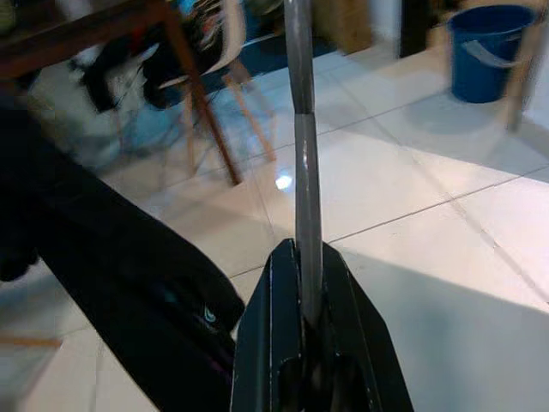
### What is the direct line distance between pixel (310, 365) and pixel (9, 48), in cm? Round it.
109 centimeters

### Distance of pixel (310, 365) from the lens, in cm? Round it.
7 centimeters

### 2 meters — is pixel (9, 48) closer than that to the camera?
yes

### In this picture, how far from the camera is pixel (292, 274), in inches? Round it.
3 inches

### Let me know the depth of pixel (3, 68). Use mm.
858 millimeters

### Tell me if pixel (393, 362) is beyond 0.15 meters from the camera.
no

